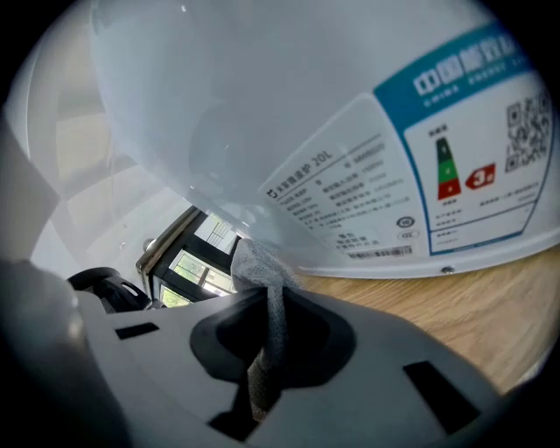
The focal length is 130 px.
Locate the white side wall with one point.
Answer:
(263, 115)

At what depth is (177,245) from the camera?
1.144ft

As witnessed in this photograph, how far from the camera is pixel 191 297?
300 millimetres

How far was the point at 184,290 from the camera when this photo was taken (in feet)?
0.949

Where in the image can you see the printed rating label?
[385,202]

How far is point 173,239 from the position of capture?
1.142 feet

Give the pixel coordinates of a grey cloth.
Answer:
[261, 272]

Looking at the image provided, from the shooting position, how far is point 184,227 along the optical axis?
0.402 m

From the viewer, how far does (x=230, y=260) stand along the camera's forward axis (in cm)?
46.7

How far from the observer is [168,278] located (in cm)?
27.5
